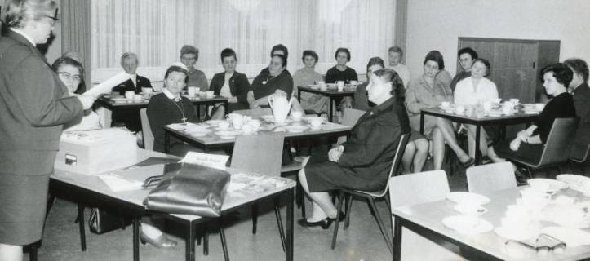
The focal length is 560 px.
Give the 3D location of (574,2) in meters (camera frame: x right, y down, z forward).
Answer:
(3.42, -1.57, 6.85)

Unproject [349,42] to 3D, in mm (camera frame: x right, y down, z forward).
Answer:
(889, -1426, 9109)

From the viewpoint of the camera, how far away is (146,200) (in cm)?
229

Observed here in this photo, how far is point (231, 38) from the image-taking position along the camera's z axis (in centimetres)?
773

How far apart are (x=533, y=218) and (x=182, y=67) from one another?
286 centimetres

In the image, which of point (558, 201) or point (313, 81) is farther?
point (313, 81)

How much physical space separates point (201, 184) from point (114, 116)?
402 cm

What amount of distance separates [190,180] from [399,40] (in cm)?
785

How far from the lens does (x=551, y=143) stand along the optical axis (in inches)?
169

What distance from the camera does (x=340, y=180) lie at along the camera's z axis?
144 inches

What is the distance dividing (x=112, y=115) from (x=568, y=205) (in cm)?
479

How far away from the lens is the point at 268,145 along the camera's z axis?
354 centimetres

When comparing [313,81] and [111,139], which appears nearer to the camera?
[111,139]

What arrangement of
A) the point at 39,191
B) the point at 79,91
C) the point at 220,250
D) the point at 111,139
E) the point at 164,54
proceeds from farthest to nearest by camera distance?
the point at 164,54, the point at 79,91, the point at 220,250, the point at 111,139, the point at 39,191

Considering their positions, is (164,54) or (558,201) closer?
(558,201)

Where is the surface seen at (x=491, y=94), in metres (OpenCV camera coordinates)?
(2.02, -0.37, 5.74)

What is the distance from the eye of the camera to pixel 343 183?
12.0 ft

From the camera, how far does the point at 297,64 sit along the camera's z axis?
28.1ft

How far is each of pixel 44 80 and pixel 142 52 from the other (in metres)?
4.89

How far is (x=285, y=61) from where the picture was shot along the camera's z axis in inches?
243

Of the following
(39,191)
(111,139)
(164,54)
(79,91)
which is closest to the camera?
(39,191)

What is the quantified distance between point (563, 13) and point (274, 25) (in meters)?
3.84

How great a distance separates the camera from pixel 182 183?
217 centimetres
